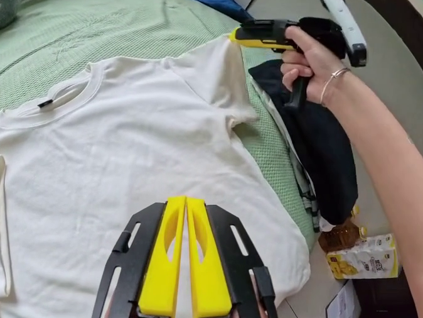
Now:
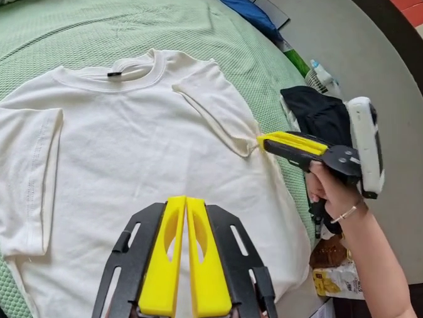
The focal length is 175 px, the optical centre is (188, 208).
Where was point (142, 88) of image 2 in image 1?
[75, 110]
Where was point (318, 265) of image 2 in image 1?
[331, 248]
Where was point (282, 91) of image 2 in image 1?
[250, 71]
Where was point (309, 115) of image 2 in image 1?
[284, 90]
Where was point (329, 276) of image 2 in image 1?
[344, 258]
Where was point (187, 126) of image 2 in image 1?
[128, 138]
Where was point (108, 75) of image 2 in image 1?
[39, 107]
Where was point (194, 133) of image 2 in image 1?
[137, 144]
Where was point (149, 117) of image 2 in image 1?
[83, 139]
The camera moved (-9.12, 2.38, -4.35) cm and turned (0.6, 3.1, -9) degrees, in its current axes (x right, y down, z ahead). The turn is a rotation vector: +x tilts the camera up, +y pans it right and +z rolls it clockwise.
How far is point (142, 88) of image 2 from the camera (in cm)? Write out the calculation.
Match in image 1: (75, 110)
Lens distortion: too large to triangulate
Depth: about 26.7 cm
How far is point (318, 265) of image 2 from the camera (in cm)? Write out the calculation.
Match in image 1: (331, 248)
Lens distortion: too large to triangulate
Depth: about 125.1 cm
